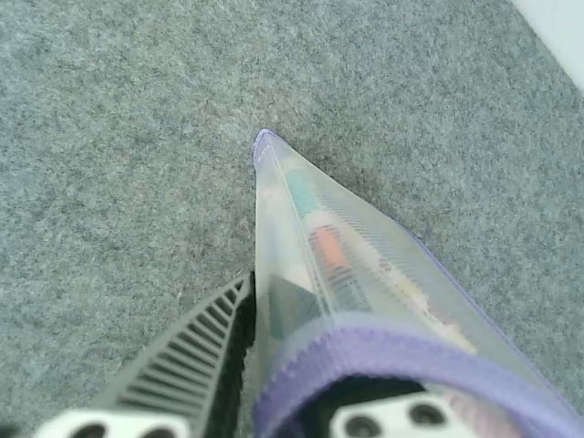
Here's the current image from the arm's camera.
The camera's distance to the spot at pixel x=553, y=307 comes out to 37.2 centimeters.
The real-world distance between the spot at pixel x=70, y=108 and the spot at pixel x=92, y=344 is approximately 13.3 centimeters.
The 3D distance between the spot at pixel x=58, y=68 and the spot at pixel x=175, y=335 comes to 19.9 centimeters.
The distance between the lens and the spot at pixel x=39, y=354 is 22.5 centimeters.
